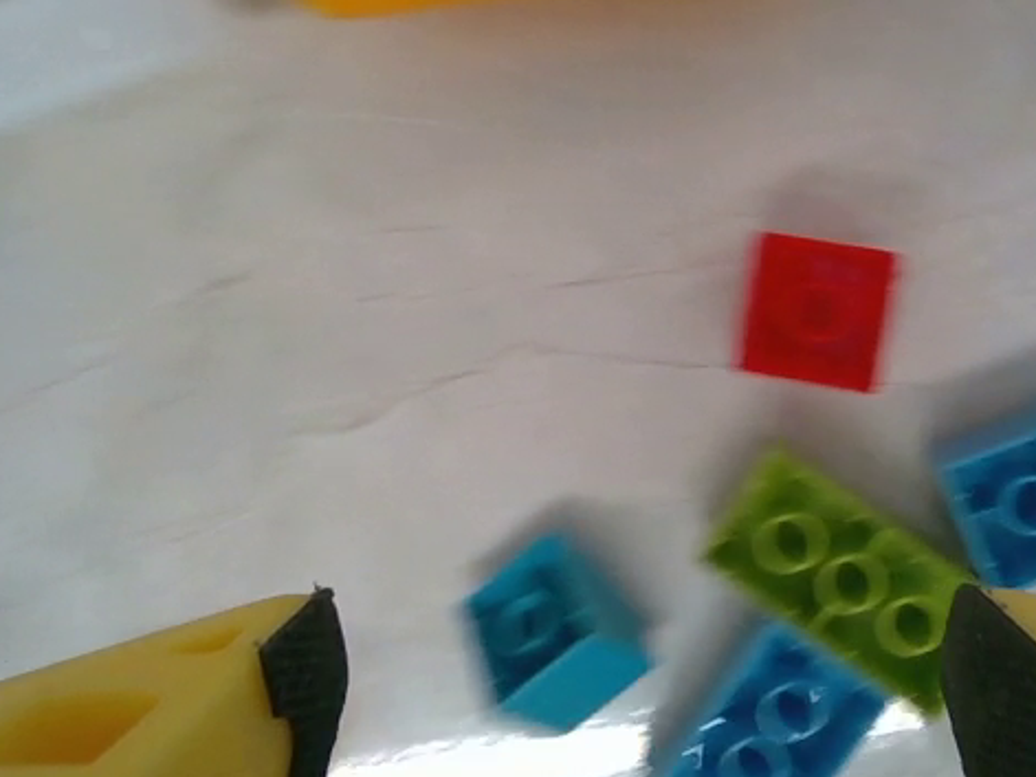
1. Tell me if the red lego at column 817, row 309 is wider than 2 centimeters. (yes/no)
Yes.
2. how far apart the red lego at column 817, row 309 and the lime green lego at column 821, row 560
Answer in cm.
5.7 centimeters.
